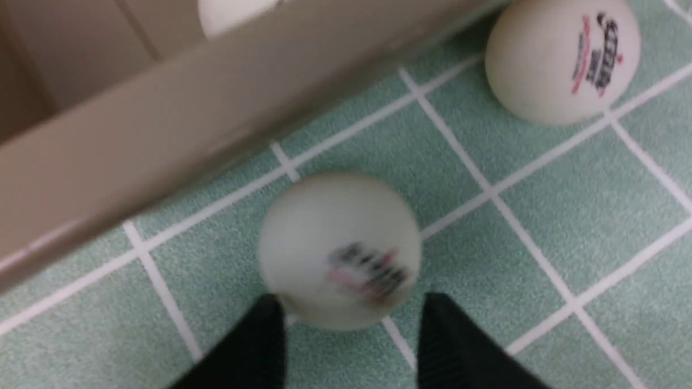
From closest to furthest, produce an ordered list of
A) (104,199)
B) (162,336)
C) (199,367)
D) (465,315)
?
(104,199) < (199,367) < (465,315) < (162,336)

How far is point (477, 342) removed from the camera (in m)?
0.092

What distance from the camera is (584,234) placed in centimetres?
15.4

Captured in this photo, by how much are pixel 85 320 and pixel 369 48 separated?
11.7 centimetres

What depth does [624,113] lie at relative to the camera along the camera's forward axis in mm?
168

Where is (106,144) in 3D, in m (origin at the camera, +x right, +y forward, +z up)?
(-0.029, 0.062, 0.006)

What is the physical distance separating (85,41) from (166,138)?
0.423ft

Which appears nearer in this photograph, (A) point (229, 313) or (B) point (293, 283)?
(B) point (293, 283)

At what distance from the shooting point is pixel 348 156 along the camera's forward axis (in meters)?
0.159

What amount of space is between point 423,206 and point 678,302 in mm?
78

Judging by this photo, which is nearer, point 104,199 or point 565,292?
point 104,199

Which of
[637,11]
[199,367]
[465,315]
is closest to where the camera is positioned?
[199,367]

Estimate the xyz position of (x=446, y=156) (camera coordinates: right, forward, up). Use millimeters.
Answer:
(31, 160, 12)

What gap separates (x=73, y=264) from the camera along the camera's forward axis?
0.145 metres

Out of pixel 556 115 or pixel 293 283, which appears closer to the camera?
pixel 293 283

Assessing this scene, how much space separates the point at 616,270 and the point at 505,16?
8.0 centimetres

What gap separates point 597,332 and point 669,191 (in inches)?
2.01

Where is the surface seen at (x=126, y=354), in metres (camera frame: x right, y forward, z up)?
(-0.059, 0.138, -0.043)

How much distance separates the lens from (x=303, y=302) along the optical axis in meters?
0.116

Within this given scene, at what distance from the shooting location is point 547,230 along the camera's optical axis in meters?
0.154

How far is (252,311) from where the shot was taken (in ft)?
0.342

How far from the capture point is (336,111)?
0.164 m
